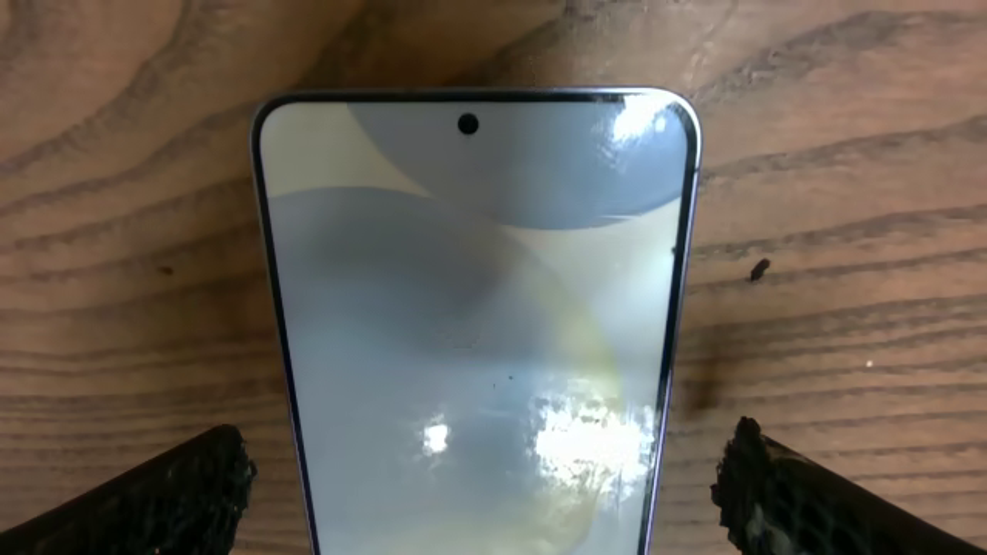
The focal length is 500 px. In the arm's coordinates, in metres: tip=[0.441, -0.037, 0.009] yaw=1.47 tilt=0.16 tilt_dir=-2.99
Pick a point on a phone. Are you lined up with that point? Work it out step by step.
Phone: at (480, 309)
Going straight down, the gripper lands at: (491, 438)
Gap right in the picture ≈ -0.003 m
Gap up in the picture ≈ 0.027 m
Picture right, in the arm's axes = (cos(yaw), sin(yaw)) = (cos(1.47), sin(1.47)) = (0.101, 0.995)
Picture up, in the arm's axes = (-sin(yaw), cos(yaw)) = (-0.995, 0.101)
Move = gap right × picture right + gap up × picture up = -0.003 × (0.101, 0.995) + 0.027 × (-0.995, 0.101) = (-0.027, 0.000) m
New position = tip + move = (0.441, -0.037) + (-0.027, 0.000) = (0.414, -0.037) m
Distance to move = √((-0.027)² + 0.000²) = 0.027 m
Lined up (within 0.02 m)? 0.027 ≥ 0.02, so no
